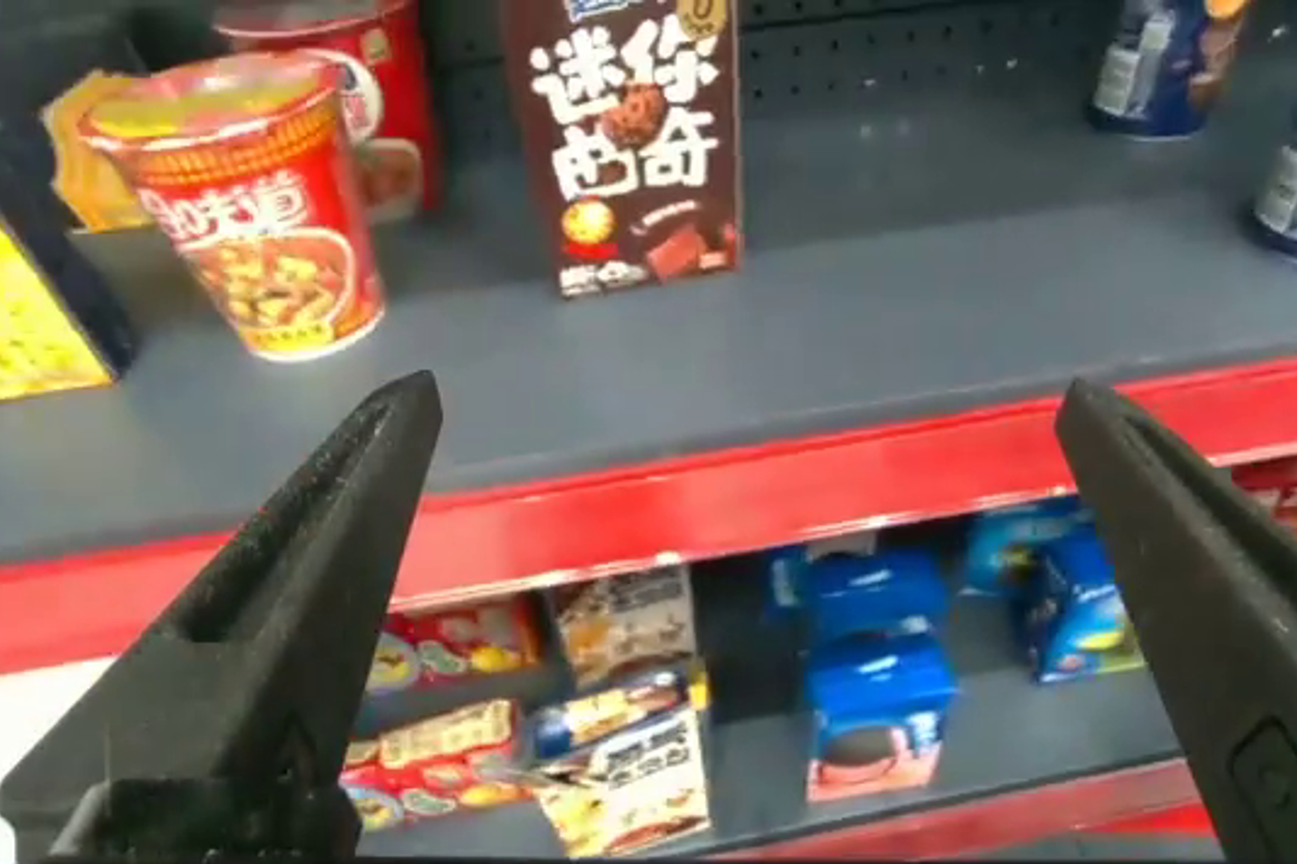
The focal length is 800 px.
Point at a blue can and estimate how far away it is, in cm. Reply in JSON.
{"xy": [1176, 40], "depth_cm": 41.8}
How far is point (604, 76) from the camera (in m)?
0.303
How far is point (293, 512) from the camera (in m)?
0.090
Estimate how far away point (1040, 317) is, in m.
0.344
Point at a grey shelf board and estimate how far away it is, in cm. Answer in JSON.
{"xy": [996, 251], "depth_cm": 38.5}
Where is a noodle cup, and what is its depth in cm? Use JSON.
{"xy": [225, 142], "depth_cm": 27.1}
